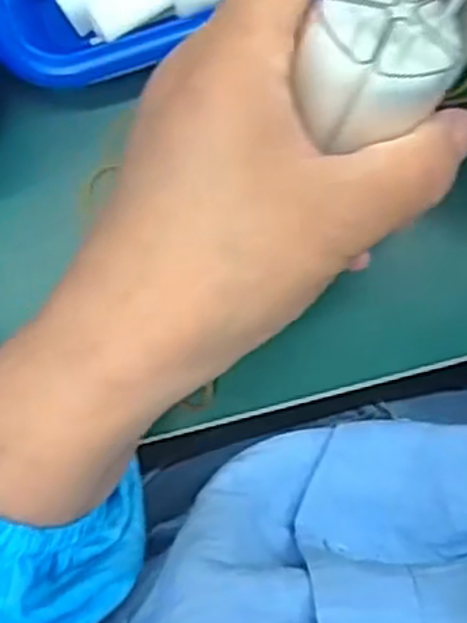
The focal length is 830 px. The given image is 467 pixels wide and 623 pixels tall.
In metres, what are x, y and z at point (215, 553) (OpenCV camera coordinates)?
(-0.006, 0.072, 0.253)

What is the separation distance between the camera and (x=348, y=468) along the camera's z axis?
0.306 metres

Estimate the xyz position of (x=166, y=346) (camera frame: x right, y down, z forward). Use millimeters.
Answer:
(-17, 8, 204)

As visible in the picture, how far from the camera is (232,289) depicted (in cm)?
20.4

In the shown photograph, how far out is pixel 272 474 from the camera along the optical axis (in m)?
0.307

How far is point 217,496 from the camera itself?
11.43 inches

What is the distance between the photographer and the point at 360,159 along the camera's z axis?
0.210m

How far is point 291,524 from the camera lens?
301 mm

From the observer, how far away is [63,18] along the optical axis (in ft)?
1.004

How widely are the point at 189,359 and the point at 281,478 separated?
118 millimetres

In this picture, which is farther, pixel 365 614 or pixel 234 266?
pixel 365 614

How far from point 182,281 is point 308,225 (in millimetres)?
34

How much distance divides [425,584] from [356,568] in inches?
0.80

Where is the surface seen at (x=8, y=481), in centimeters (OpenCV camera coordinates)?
(-5.9, 4.4, 21.9)

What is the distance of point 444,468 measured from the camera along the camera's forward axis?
302mm

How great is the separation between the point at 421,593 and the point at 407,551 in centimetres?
5.5

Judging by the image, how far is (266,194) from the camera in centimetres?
20.1

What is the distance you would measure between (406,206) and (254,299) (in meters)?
0.048

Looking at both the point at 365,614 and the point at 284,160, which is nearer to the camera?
the point at 284,160

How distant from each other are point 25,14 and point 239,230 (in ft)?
0.503
